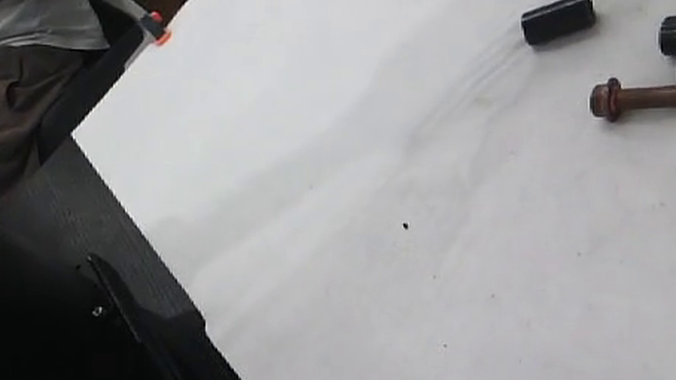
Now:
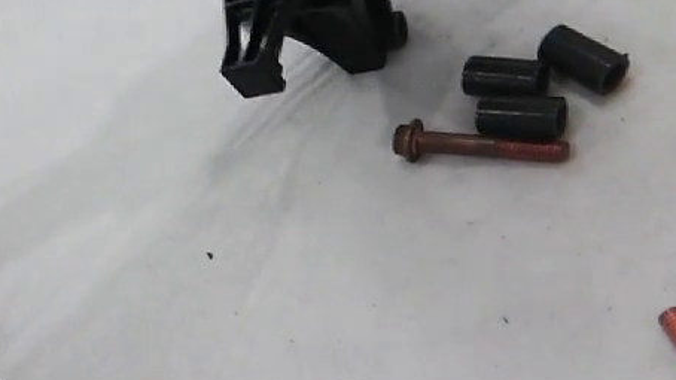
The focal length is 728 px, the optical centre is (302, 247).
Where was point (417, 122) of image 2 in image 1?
[614, 81]
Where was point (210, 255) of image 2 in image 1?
[406, 226]
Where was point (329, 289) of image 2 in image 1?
[530, 243]
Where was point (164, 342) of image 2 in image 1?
[364, 305]
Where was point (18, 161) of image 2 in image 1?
[223, 172]
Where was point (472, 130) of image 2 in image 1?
[675, 82]
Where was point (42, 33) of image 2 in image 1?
[242, 68]
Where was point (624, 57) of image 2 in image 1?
out of view
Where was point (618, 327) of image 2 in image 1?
out of view
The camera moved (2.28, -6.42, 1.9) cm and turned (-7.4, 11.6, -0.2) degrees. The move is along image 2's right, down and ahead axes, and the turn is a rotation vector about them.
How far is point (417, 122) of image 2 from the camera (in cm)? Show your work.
Same point in image 1: (614, 81)
Lens distortion: small
Without the rotation = (614, 81) rotated by (7.4, -11.6, 0.2) degrees = (460, -7)
Disparity in y = -7 - 122 = -129 px
Pixels from centre = -7 - 247 = -254 px
Depth = (focal length × move down - pixels from centre × move ahead) / disparity = (728 × (-6.42) - (-254) × 1.9) / (-129) = (-4673.76 - (-482.6)) / (-129) = -4191.16 / (-129) = 32.5 cm
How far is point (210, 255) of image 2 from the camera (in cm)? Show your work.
Same point in image 1: (406, 226)
Lens distortion: small
Without the rotation = (406, 226) rotated by (7.4, -11.6, 0.2) degrees = (258, 131)
Disparity in y = 131 - 255 = -124 px
Pixels from centre = 131 - 247 = -116 px
Depth = (focal length × move down - pixels from centre × move ahead) / disparity = (728 × (-6.42) - (-116) × 1.9) / (-124) = (-4673.76 - (-220.4)) / (-124) = -4453.36 / (-124) = 35.9 cm
